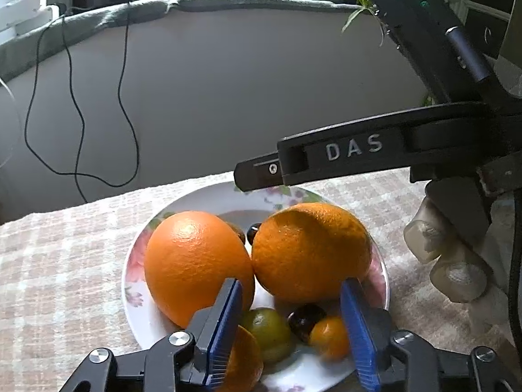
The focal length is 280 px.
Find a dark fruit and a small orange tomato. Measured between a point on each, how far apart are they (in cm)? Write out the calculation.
Dark fruit: pixel (304, 318), depth: about 15.8 cm
Small orange tomato: pixel (330, 336), depth: about 13.5 cm
Offset across the image: about 1.3 cm
Depth offset = 15.8 - 13.5 = 2.3 cm
Total distance = sqrt(offset across the image^2 + depth offset^2) = sqrt(1.3^2 + 2.3^2) = 2.6 cm
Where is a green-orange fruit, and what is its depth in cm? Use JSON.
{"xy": [268, 332], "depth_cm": 14.3}
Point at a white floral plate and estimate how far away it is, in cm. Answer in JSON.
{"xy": [334, 370], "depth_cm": 13.3}
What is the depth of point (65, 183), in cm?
42.7
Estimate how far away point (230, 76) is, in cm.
48.9
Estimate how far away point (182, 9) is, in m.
0.357
